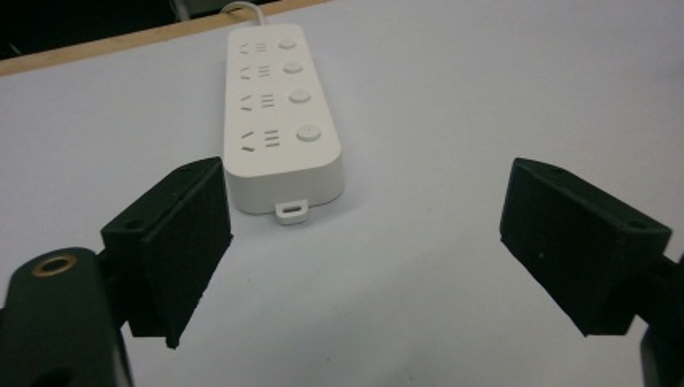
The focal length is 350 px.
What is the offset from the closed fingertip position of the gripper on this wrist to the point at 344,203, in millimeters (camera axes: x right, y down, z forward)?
(-3, 11, 112)

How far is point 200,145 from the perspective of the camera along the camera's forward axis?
0.257m

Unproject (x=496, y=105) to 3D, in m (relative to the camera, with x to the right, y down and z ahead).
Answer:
(0.128, -0.074, 0.291)

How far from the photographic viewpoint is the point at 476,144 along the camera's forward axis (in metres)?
0.256

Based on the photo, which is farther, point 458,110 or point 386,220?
point 458,110

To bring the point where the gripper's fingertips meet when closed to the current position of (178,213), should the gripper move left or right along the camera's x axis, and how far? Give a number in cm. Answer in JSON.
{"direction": "left", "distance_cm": 4.0}

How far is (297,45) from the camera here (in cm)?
29.7

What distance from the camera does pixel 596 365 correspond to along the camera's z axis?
0.150m

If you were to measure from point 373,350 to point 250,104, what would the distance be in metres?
0.173

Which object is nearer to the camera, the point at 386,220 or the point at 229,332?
the point at 229,332

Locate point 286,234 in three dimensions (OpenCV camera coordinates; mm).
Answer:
(-32, 24, 204)

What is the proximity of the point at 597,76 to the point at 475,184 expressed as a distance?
202 millimetres

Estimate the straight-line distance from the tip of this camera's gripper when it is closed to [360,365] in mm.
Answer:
92

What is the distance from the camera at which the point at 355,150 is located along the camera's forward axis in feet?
0.837

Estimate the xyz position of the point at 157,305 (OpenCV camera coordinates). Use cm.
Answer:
(-3.7, 2.3, 7.0)

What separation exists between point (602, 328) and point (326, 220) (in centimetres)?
15.2

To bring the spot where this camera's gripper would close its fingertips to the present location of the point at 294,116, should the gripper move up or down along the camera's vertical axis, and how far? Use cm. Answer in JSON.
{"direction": "up", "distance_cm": 4.6}

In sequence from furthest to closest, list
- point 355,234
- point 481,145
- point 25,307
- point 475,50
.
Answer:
point 475,50, point 481,145, point 355,234, point 25,307

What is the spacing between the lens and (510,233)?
9.8cm

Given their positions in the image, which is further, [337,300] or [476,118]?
[476,118]

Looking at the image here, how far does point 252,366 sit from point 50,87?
0.337 meters

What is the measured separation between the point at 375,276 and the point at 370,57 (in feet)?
0.818

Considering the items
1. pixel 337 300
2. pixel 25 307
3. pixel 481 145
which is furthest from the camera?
pixel 481 145

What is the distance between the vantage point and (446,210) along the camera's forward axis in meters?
0.214

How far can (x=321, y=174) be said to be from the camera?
7.93 inches

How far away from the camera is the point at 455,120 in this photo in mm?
278

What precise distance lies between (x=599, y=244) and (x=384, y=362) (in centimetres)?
10.9
